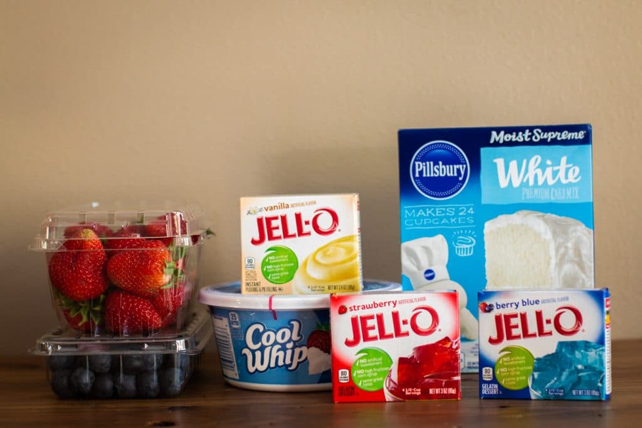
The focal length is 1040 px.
Operator: Test: the strawberry jell-o box seen at (395, 346) width greater than 20 cm?
Robot: No
Operator: Give me a length estimate for the cool whip lid. (Unit: cm) Number only.
Robot: 13.8
Operator: What's the camera's distance to the clear plastic clamshell container seen at (124, 363)? (Unit: cm) Number only.
Robot: 70.7
Operator: How big is the cool whip tub seen at (274, 338) along its longest side? (Unit: cm) Number only.
Robot: 13.0
Operator: What is the depth value of the strawberry jell-o box seen at (395, 346)? (Unit: cm) Number only.
Robot: 68.4
